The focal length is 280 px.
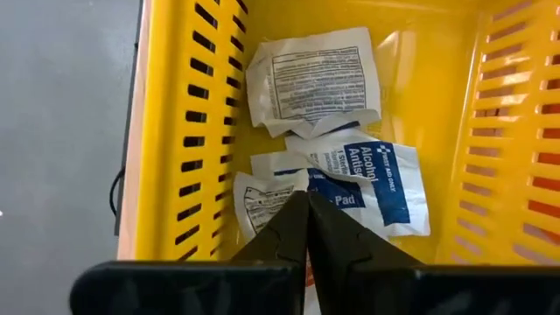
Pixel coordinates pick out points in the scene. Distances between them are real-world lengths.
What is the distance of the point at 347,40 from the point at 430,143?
52 millimetres

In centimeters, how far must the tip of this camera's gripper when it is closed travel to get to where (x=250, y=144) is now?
3.4

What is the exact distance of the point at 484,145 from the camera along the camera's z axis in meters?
0.098

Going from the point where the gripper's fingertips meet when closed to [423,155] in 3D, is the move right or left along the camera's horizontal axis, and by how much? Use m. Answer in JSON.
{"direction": "right", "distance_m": 0.046}

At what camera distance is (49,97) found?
2.689ft

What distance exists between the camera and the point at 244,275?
0.112 ft

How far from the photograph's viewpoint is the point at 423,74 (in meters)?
0.110

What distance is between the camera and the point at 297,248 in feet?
0.211

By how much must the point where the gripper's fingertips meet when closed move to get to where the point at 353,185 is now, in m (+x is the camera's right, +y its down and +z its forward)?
(0.017, -0.010, -0.003)

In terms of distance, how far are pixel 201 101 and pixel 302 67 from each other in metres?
0.045

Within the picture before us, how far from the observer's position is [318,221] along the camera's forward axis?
8.2cm

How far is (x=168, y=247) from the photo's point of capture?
73 millimetres

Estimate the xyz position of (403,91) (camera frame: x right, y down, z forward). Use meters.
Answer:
(0.048, -0.027, 0.111)

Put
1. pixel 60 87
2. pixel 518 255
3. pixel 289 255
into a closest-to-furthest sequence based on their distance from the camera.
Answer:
pixel 289 255 → pixel 518 255 → pixel 60 87

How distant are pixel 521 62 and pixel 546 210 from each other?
0.046 meters

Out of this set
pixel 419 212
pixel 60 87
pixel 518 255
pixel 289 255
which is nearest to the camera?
pixel 289 255

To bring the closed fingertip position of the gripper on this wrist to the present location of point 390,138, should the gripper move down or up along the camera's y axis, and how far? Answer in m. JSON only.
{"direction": "up", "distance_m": 0.027}

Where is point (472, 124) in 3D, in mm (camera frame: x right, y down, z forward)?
(71, -13, 105)

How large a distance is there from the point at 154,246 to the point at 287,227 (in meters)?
0.033

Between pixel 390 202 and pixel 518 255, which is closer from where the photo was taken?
pixel 518 255

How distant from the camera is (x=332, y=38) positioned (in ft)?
0.357

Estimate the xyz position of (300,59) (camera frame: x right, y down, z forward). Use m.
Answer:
(0.007, -0.038, 0.108)

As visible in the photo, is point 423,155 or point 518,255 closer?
point 518,255

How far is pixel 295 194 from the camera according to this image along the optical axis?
10.3 cm

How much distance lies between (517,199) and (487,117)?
0.031 metres

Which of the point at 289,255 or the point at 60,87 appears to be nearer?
the point at 289,255

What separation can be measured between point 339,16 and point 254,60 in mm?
38
